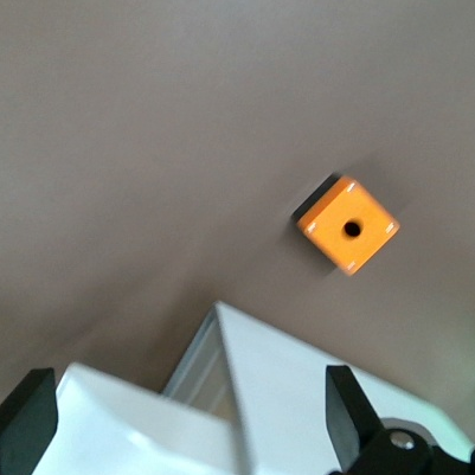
1. Say the depth of the orange box located at column 348, row 226. (Unit: cm)
49.7 cm
2. In the gripper's frame, what is the left/right and up/down move toward the orange box located at column 348, row 226, in cm?
15.3 cm right, 0.0 cm up
